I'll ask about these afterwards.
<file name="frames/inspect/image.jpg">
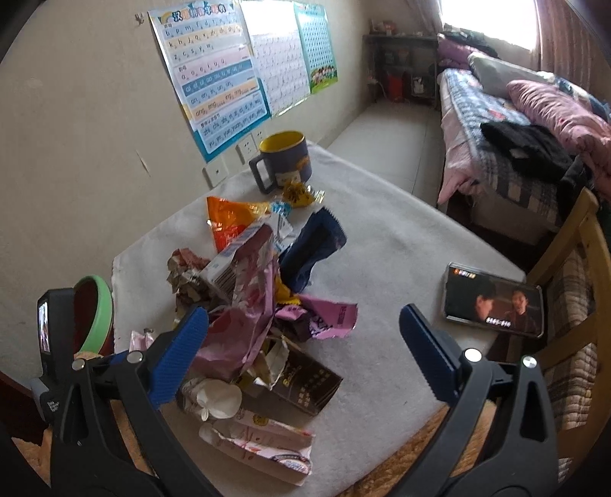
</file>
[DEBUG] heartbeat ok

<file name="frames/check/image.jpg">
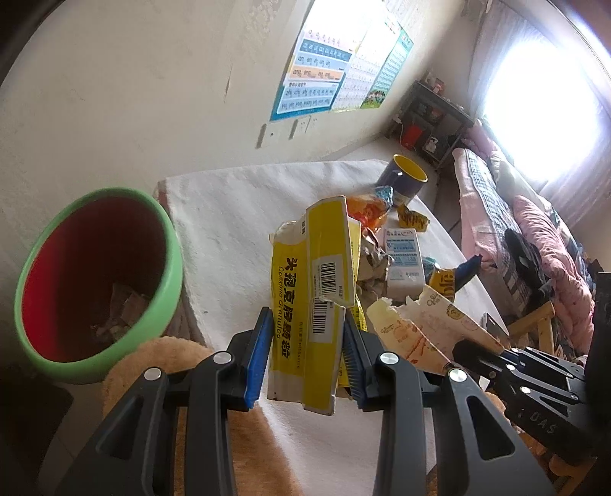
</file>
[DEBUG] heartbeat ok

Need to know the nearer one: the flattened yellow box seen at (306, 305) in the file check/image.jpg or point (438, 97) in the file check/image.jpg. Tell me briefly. I'd say the flattened yellow box seen at (306, 305) in the file check/image.jpg.
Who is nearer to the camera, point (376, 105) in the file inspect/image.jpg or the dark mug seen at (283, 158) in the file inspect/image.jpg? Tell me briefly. Closer: the dark mug seen at (283, 158) in the file inspect/image.jpg
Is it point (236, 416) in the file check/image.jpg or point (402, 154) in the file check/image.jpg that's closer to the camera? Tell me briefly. Point (236, 416) in the file check/image.jpg is the nearer one.
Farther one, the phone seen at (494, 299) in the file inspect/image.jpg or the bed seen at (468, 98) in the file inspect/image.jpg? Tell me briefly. the bed
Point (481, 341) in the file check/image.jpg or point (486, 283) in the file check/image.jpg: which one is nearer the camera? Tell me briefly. The nearer one is point (481, 341) in the file check/image.jpg.
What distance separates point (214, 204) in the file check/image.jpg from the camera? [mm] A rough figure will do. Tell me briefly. Looks like 302 mm.
